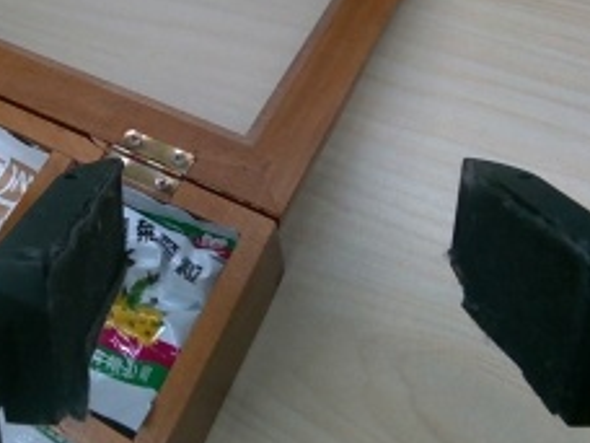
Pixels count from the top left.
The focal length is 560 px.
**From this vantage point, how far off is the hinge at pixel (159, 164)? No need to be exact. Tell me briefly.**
16 centimeters from the camera.

